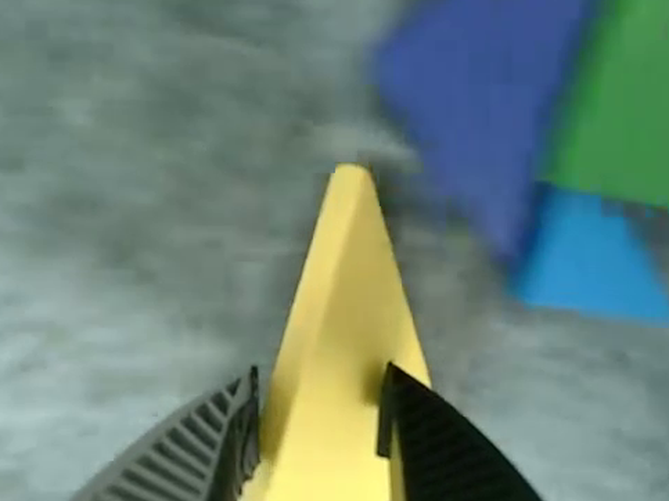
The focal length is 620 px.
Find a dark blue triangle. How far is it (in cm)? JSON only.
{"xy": [488, 105], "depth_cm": 11.2}
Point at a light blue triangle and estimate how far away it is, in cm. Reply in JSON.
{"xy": [592, 263], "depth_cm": 13.0}
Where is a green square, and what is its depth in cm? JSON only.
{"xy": [668, 90], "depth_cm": 11.0}
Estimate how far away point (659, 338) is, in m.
0.14
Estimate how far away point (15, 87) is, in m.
0.10
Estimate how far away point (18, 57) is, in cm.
10.3
